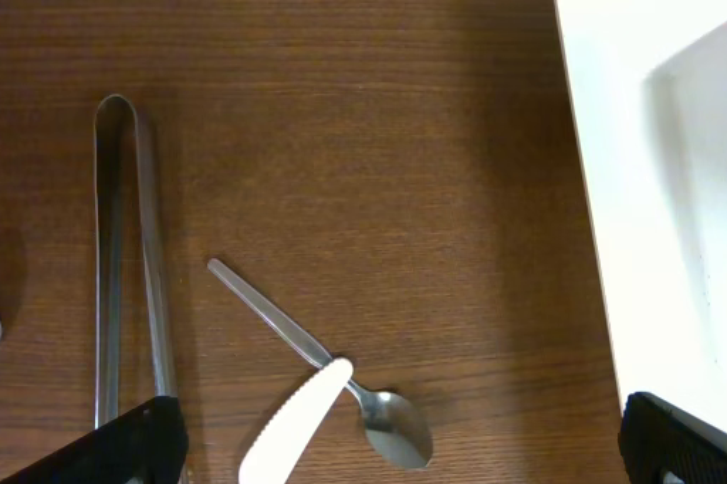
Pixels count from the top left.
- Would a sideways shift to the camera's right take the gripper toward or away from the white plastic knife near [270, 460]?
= away from
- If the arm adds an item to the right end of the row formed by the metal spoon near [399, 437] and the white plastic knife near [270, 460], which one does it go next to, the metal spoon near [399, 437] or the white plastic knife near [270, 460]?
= the metal spoon
